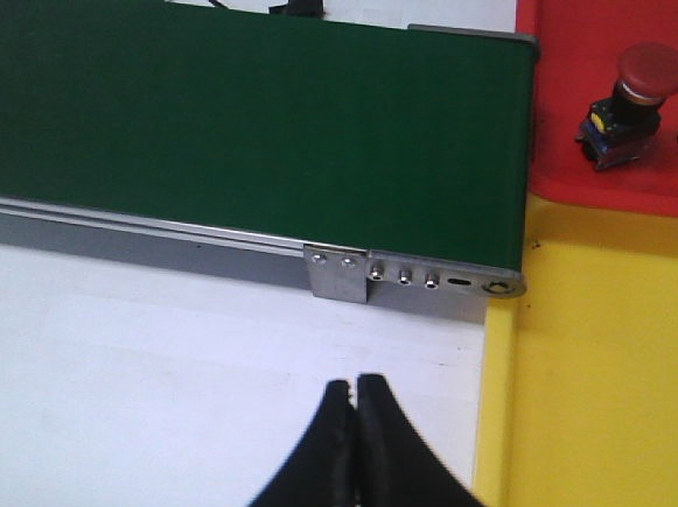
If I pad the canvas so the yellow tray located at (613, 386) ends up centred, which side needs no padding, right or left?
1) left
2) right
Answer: 1
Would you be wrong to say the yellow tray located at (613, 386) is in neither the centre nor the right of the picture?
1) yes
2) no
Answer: 1
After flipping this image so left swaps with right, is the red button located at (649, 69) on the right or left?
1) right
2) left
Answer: 2
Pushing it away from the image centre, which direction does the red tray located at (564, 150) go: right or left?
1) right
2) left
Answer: 1
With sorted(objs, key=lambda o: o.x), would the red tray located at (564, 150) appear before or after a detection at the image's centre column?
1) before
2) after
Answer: 2
